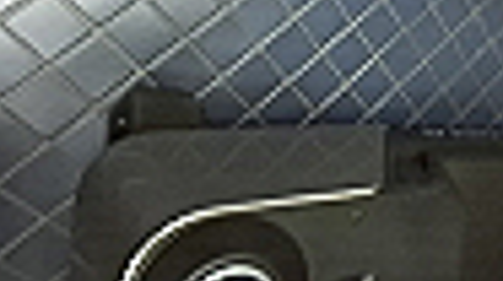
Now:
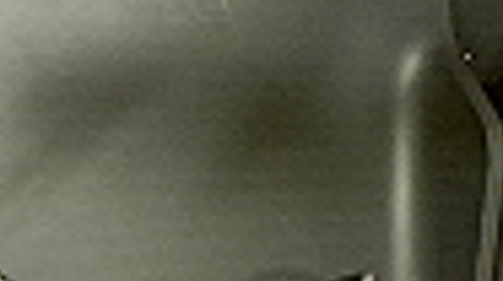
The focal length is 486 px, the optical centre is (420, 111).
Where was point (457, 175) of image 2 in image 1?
out of view
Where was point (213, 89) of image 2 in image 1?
out of view
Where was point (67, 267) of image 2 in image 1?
out of view
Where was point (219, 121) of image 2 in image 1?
out of view
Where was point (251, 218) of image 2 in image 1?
out of view
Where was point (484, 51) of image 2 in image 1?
out of view
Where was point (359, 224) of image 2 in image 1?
out of view
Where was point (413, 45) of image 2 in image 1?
out of view
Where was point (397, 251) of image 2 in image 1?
out of view
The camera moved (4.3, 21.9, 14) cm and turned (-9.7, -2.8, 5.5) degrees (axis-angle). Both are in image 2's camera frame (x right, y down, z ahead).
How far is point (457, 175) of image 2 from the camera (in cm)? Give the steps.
Match in image 1: out of view, so can't triangulate
Depth by eye ≈ 25.0 cm
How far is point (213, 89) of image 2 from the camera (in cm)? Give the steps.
Match in image 1: out of view, so can't triangulate
Depth by eye ≈ 20.8 cm
